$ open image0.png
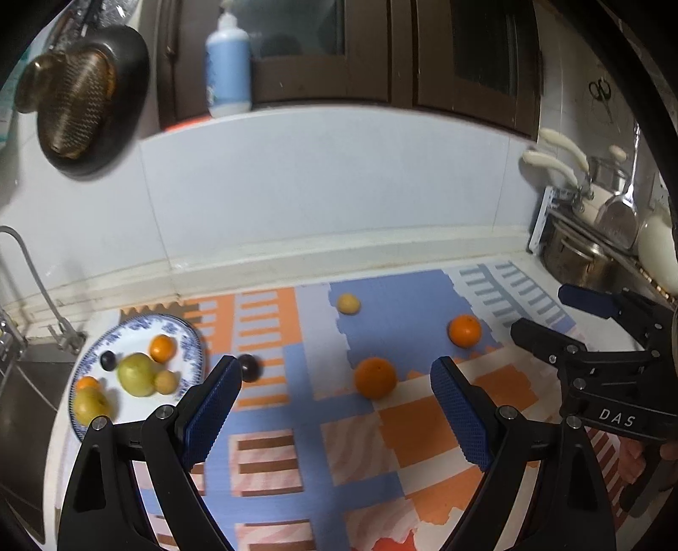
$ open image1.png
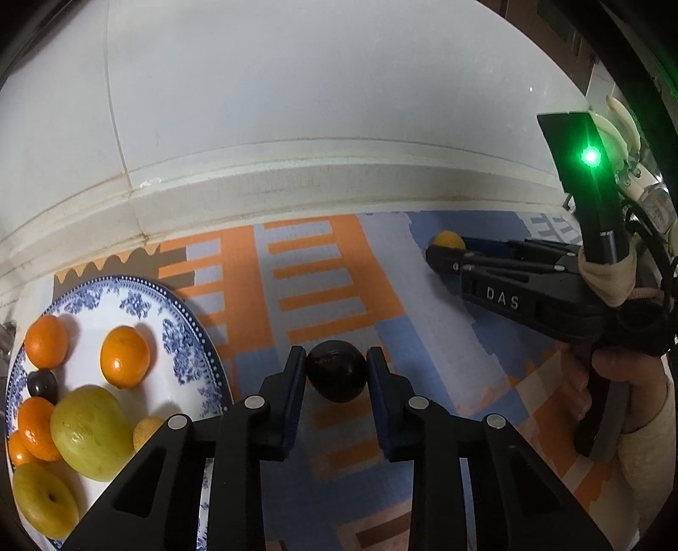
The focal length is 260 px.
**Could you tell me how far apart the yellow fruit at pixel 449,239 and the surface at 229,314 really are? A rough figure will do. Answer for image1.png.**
Straight line: 0.17m.

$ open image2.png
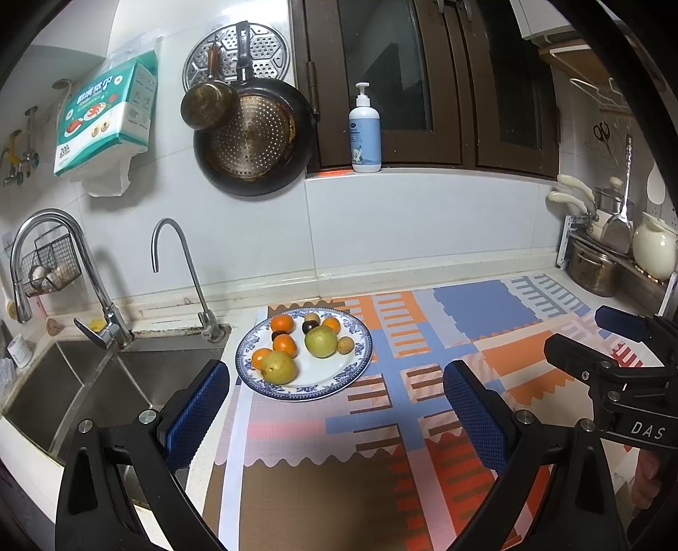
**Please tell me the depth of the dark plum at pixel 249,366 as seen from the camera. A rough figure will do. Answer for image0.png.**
Maybe 0.24m.

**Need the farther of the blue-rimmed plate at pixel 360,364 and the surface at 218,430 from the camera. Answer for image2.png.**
The blue-rimmed plate at pixel 360,364 is further.

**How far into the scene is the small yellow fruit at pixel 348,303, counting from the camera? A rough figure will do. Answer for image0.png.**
Around 0.33m.

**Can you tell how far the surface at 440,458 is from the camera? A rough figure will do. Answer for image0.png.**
It's 0.18m away.

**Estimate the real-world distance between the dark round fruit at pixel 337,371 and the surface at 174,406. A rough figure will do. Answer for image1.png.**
Best guess: 0.09m.

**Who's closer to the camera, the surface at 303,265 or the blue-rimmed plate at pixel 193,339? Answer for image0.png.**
The blue-rimmed plate at pixel 193,339.

